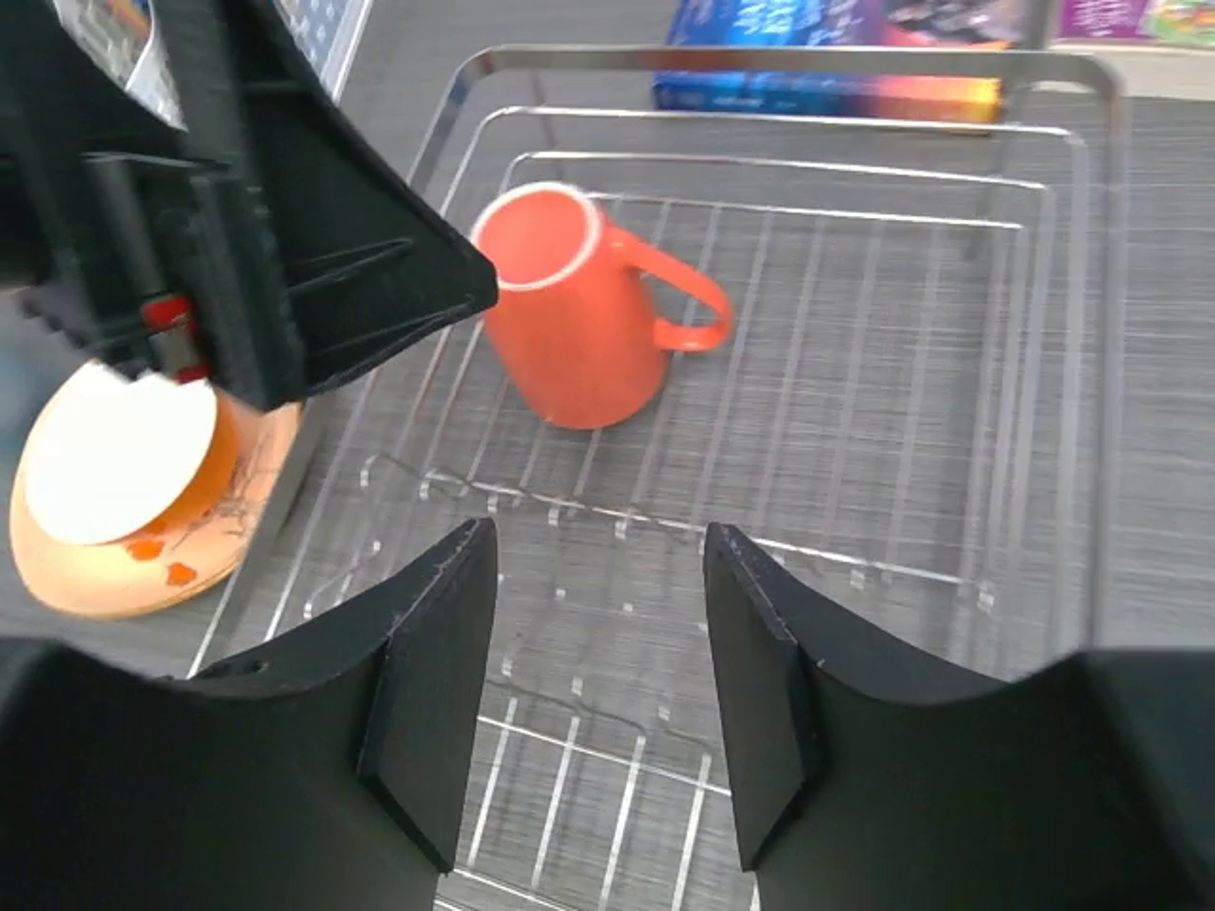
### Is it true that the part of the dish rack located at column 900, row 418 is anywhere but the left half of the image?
Yes.

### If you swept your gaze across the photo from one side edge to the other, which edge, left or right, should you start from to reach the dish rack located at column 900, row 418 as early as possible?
Right.

